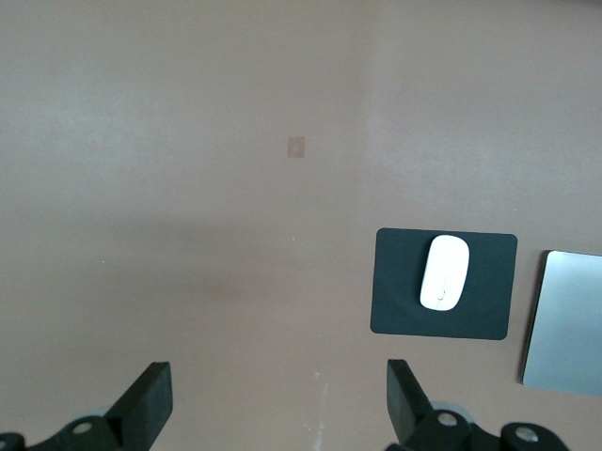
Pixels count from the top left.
TCP to the mouse along tool axis (cm): 36.2
TCP lateral offset to the mouse (cm): 21.6 right
